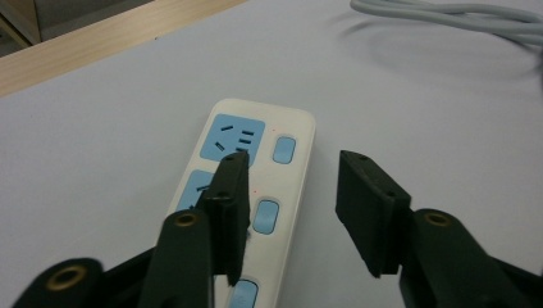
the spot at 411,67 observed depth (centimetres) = 23
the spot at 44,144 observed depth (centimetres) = 22
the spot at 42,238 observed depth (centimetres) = 18
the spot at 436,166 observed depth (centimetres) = 19
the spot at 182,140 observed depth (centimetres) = 21
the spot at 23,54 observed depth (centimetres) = 31
